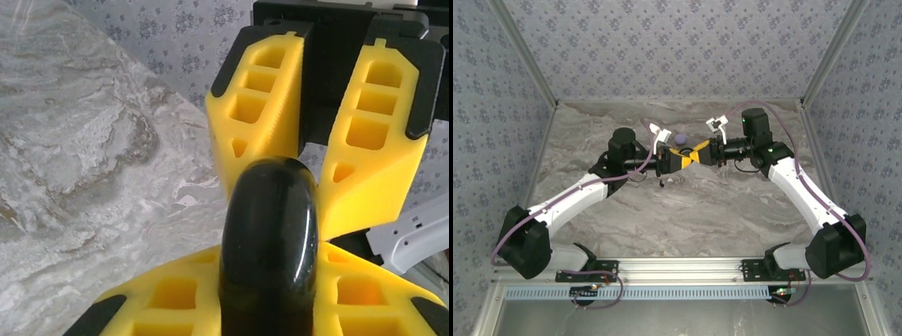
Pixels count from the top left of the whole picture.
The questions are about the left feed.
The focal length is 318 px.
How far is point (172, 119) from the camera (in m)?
0.581
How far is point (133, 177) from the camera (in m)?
0.438
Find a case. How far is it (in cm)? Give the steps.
Pixel: (268, 242)
Opposite edges: (222, 246), (318, 250)
Apparent size = sqrt((318 - 222)^2 + (250 - 246)^2) = 96 px
Physical size ≈ 1.9 cm
Depth = focal length * physical size / apparent size = 318 * 1.9 / 96 = 6.3 cm
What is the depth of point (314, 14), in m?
0.129
